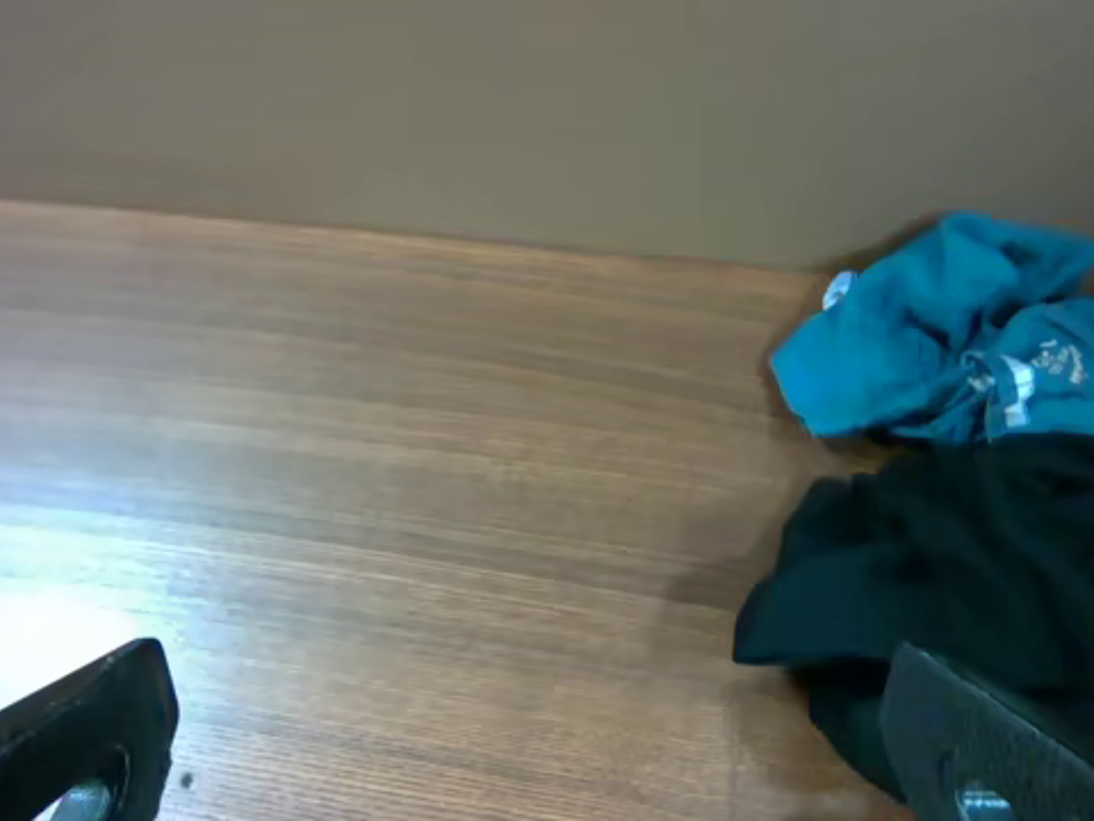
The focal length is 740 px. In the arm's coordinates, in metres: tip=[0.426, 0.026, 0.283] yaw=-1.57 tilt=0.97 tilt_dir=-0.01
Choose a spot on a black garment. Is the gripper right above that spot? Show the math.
Black garment: at (1063, 557)
Where the gripper would land: (532, 802)
Gap right in the image: about 0.218 m
Gap up in the image: about 0.087 m
Image right, in the arm's axes = (cos(yaw), sin(yaw)) = (cos(-1.57), sin(-1.57)) = (0.001, -1.000)
Image up, in the arm's axes = (-sin(yaw), cos(yaw)) = (1.000, 0.001)
Move = gap right * image right + gap up * image up = 0.218 * (0.001, -1.000) + 0.087 * (1.000, 0.001) = (0.087, -0.218) m
New position = tip + move = (0.426, 0.026) + (0.087, -0.218) = (0.513, -0.192) m
Length of the move = sqrt(0.087^2 + (-0.218)^2) = 0.235 m
Lined up (within 0.02 m)? 0.235 >= 0.02, so no
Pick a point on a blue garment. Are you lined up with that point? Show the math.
Blue garment: at (956, 354)
Where the gripper would land: (532, 802)
Gap right in the image: about 0.248 m
Gap up in the image: about 0.238 m
Image right, in the arm's axes = (cos(yaw), sin(yaw)) = (cos(-1.57), sin(-1.57)) = (0.001, -1.000)
Image up, in the arm's axes = (-sin(yaw), cos(yaw)) = (1.000, 0.001)
Move = gap right * image right + gap up * image up = 0.248 * (0.001, -1.000) + 0.238 * (1.000, 0.001) = (0.238, -0.248) m
New position = tip + move = (0.426, 0.026) + (0.238, -0.248) = (0.664, -0.222) m
Length of the move = sqrt(0.238^2 + (-0.248)^2) = 0.344 m
Lined up (within 0.02 m)? 0.344 >= 0.02, so no
